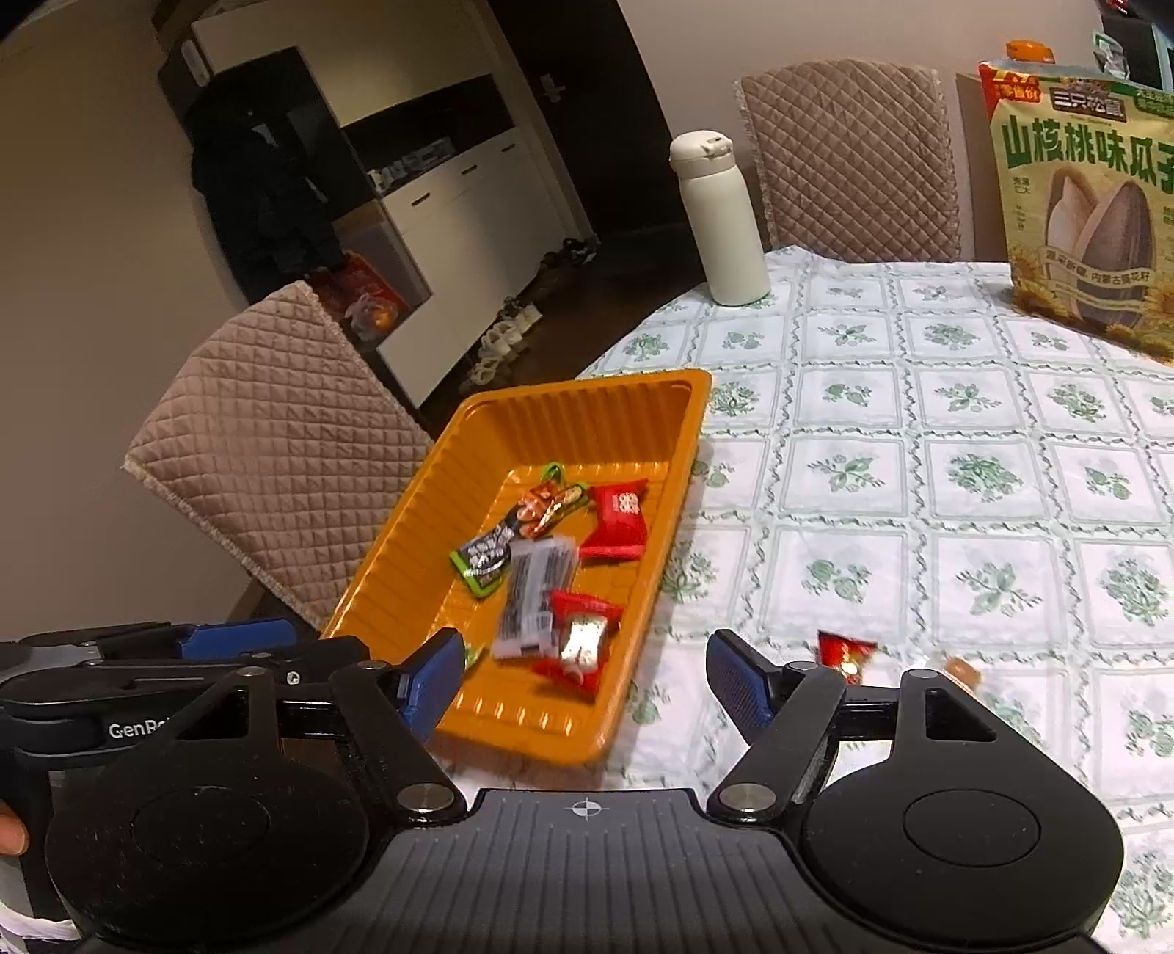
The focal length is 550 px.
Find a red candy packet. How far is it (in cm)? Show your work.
Position in the image: (621, 534)
Edges: (613, 484), (613, 558)
Size in the image = 558 - 484 = 74 px
Real size ~ 5.1 cm
Distance = focal length * real size / size in the image = 550 * 5.1 / 74 = 37.9 cm
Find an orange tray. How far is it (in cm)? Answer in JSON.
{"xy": [609, 428], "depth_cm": 41.5}
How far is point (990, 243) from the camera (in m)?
0.827
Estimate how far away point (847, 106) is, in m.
0.766
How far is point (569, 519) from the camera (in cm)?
40.9
